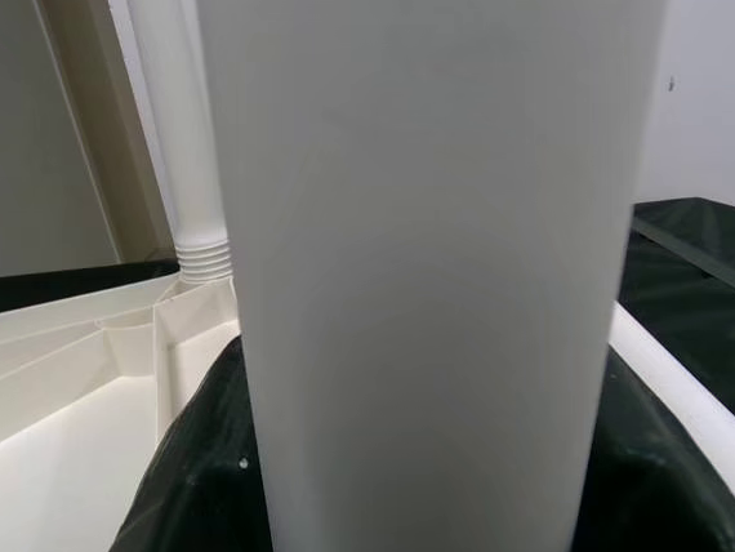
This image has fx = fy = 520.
Report the depth value at the spot at pixel [177, 288].
about 36.3 centimetres
how far away is the spot at pixel [78, 433] from the camera in this shot
about 26.9 centimetres
So how far away from us is the spot at pixel [212, 395] in this picture?
about 6.6 centimetres
I'm trying to tell which is farther from the camera, the spot at pixel [197, 396] or the spot at pixel [7, 343].
the spot at pixel [7, 343]
Which is closer to the camera if you compare the spot at pixel [326, 111] and the spot at pixel [141, 323]?
the spot at pixel [326, 111]
